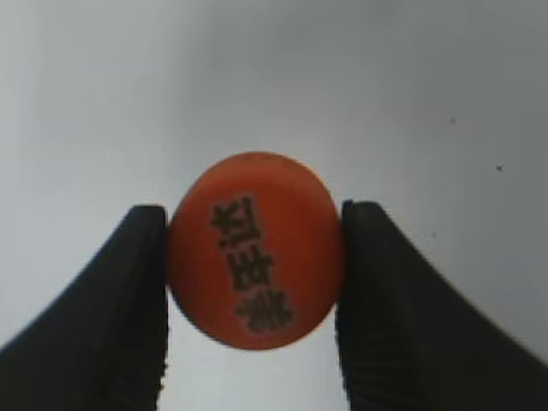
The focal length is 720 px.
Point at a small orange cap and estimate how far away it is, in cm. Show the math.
Pixel: (256, 247)
Endpoints: (255, 152), (255, 350)
Size in the image = 350 - 152 = 198 px
Real size ≈ 3.0 cm
Distance from the camera = focal length * real size / size in the image = 720 * 3.0 / 198 = 10.9 cm
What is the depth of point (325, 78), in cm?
15.6
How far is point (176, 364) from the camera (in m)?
0.168
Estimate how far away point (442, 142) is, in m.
0.156
